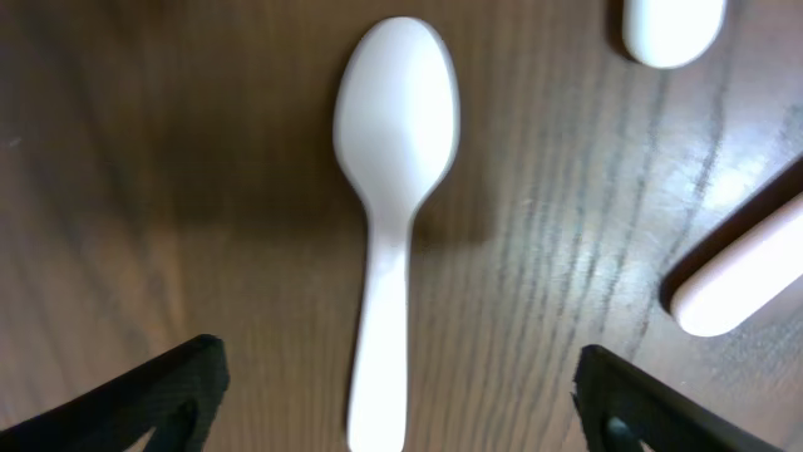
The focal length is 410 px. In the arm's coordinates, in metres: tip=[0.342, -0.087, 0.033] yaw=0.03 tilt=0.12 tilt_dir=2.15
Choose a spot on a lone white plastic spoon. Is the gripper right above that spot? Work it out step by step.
Lone white plastic spoon: at (392, 188)
Going straight down, the gripper lands at: (406, 285)
Offset right in the image ≈ -0.005 m
Offset up in the image ≈ 0.033 m
Image right, in the arm's axes = (cos(yaw), sin(yaw)) = (cos(0.03), sin(0.03)) = (1.000, 0.030)
Image up, in the arm's axes = (-sin(yaw), cos(yaw)) = (-0.030, 1.000)
Move = offset right × image right + offset up × image up = -0.005 × (1.000, 0.030) + 0.033 × (-0.030, 1.000) = (-0.006, 0.033) m
Target = tip + move = (0.342, -0.087) + (-0.006, 0.033) = (0.336, -0.054) m
Distance to move = √((-0.006)² + 0.033²) = 0.034 m
Lined up (within 0.02 m)? 0.034 ≥ 0.02, so no
